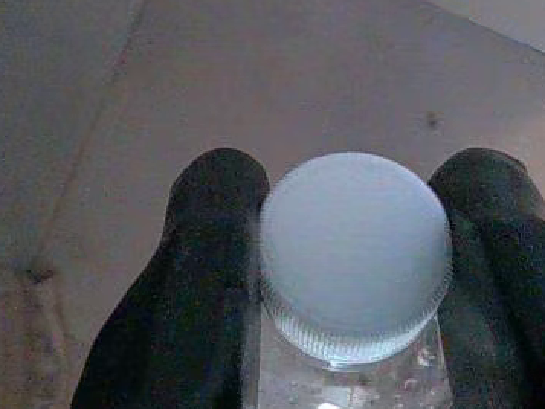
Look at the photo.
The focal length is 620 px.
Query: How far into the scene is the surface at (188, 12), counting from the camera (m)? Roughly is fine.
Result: 0.66 m
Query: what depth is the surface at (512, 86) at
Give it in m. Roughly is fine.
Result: 0.63 m
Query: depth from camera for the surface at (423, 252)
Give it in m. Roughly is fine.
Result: 0.08 m
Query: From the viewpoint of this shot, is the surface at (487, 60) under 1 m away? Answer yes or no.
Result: Yes
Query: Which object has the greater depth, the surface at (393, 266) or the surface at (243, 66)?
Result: The surface at (243, 66)
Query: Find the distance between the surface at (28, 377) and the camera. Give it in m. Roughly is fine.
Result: 0.70 m
